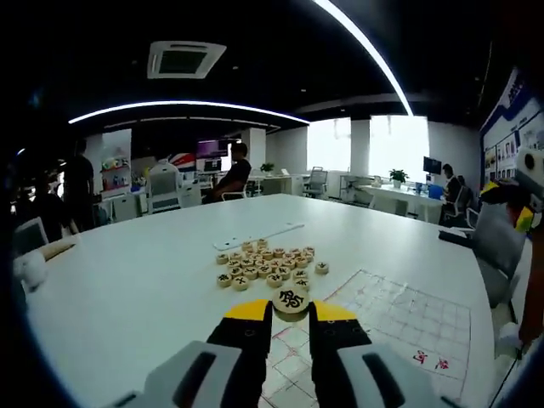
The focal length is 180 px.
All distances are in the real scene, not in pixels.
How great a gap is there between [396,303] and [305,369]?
0.575ft

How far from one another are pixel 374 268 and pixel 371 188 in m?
2.14

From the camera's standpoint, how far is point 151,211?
1.92m

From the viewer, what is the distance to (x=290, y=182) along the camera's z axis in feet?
13.58

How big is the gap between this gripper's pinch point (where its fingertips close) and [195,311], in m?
0.17

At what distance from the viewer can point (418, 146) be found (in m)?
3.21

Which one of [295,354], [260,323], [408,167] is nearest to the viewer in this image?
[260,323]

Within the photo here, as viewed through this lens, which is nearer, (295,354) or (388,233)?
(295,354)

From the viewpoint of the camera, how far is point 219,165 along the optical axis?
304.6cm

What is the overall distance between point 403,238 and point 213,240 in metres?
0.56

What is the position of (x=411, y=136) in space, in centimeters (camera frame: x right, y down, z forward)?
(315.9, -206.6, 327.6)

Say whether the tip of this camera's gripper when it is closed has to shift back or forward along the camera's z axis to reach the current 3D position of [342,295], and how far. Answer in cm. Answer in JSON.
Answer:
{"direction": "forward", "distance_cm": 13.1}

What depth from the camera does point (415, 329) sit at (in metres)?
0.16

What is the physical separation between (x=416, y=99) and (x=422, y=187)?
225.9 centimetres

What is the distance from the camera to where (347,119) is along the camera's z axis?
4455mm

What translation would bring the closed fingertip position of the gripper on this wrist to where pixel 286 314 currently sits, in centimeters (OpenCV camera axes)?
(0.4, 1.1, -1.9)

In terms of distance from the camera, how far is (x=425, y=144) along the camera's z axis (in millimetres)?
3060

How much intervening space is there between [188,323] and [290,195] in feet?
3.43

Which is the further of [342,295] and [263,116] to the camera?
[263,116]

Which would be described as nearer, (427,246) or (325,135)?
(427,246)

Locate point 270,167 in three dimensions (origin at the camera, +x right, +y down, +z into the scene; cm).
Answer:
(-34.9, -137.4, 454.7)

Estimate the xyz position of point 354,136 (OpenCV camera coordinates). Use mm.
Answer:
(1979, -2365, 4448)

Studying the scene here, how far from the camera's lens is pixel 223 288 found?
270mm

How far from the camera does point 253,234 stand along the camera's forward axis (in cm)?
51.4

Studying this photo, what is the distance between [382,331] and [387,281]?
0.12m

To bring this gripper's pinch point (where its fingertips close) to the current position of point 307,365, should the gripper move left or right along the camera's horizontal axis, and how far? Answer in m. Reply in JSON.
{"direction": "right", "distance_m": 0.027}

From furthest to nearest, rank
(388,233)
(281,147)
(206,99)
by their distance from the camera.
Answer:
(281,147)
(206,99)
(388,233)
